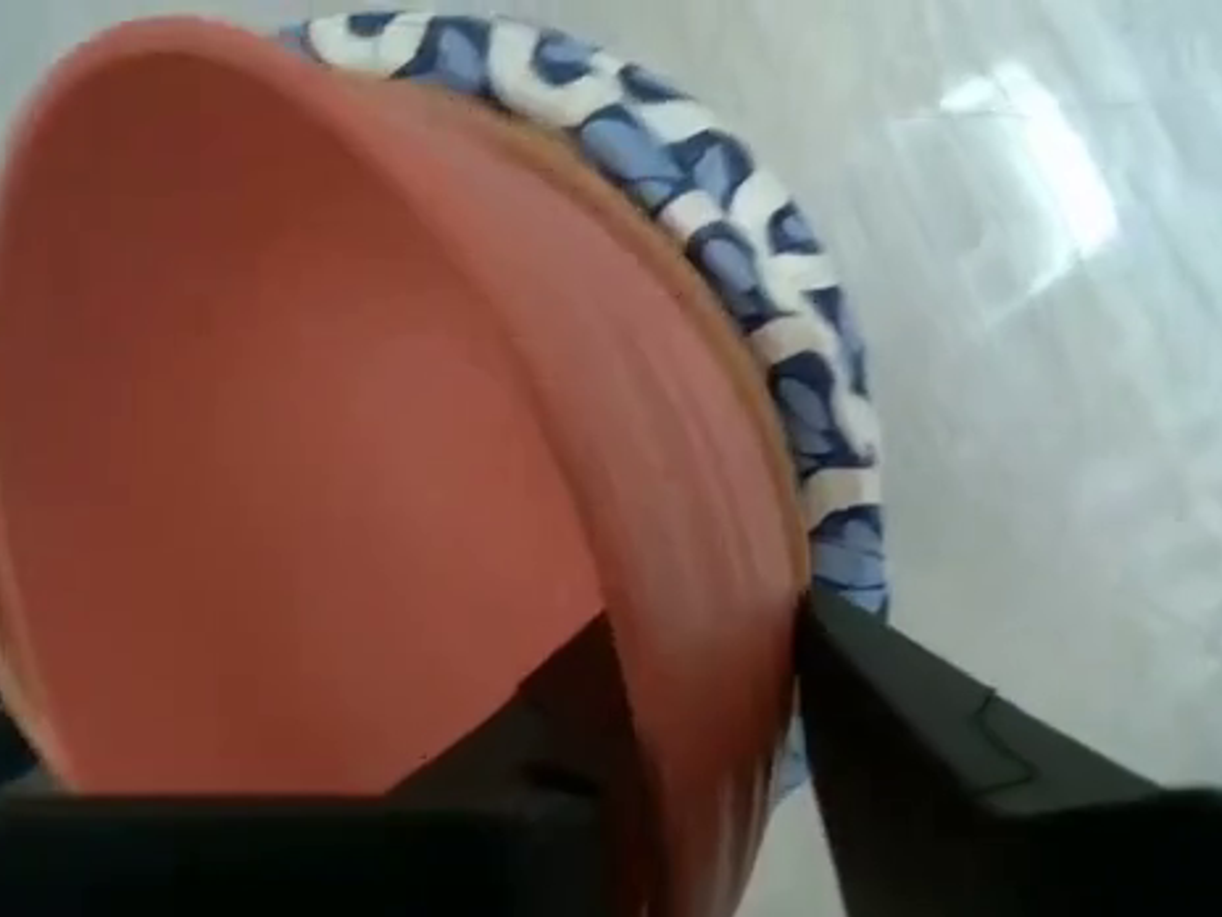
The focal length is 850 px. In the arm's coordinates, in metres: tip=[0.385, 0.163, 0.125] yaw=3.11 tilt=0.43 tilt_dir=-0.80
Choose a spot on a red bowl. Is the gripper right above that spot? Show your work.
Red bowl: pixel (296, 451)
Spot straight below the gripper: (730, 620)
Gap right in the picture ≈ -0.090 m
Gap up in the picture ≈ 0.019 m
Picture right, in the arm's axes = (cos(yaw), sin(yaw)) = (cos(3.11), sin(3.11)) = (-1.000, 0.032)
Picture up, in the arm's axes = (-sin(yaw), cos(yaw)) = (-0.032, -1.000)
Move = gap right × picture right + gap up × picture up = -0.090 × (-1.000, 0.032) + 0.019 × (-0.032, -1.000) = (0.089, -0.022) m
Target = tip + move = (0.385, 0.163) + (0.089, -0.022) = (0.474, 0.141) m
Length of the move = √(0.089² + (-0.022)²) = 0.092 m
Lined up (within 0.02 m)? 0.092 ≥ 0.02, so no
